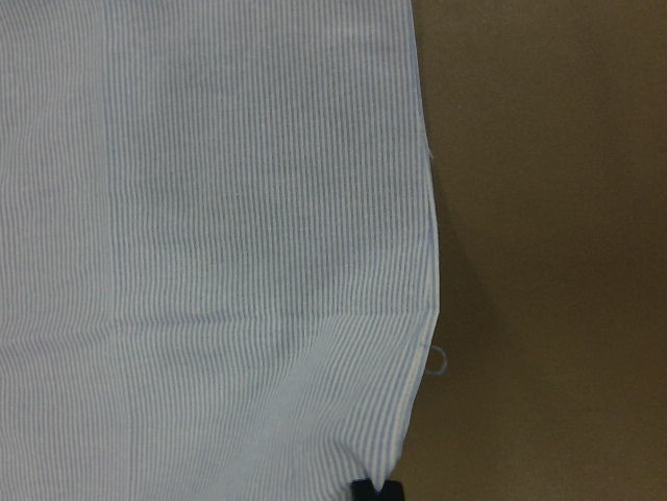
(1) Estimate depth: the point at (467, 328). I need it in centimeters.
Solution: 21.7cm
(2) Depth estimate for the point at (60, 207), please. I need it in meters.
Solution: 0.238m
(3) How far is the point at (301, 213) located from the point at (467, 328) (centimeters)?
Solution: 9.2cm
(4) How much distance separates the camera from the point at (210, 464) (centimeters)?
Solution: 21.7cm
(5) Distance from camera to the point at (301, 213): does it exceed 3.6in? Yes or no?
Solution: yes
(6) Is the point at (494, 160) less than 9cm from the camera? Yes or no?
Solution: no
